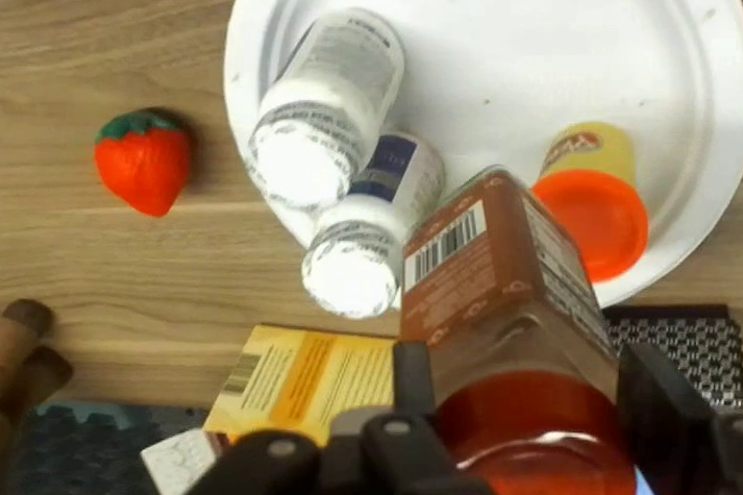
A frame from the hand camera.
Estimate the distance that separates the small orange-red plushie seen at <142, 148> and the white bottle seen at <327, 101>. ~12.4 centimeters
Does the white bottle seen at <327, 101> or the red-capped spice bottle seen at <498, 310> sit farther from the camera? the white bottle
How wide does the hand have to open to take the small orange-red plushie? ~4.5 centimeters
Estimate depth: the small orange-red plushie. ~35.4 centimeters
